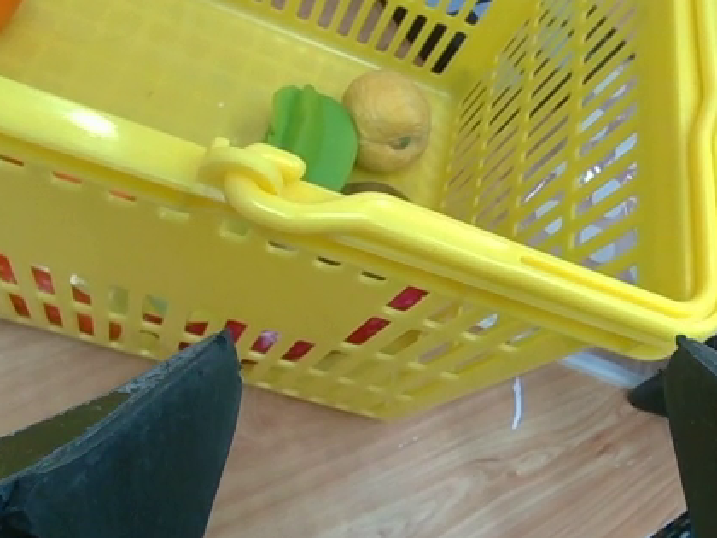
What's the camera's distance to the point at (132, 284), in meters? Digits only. 0.29
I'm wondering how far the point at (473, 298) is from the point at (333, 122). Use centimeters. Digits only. 26
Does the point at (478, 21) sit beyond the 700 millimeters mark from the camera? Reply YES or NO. NO.
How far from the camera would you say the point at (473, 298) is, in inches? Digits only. 8
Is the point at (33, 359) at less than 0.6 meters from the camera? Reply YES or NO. YES.
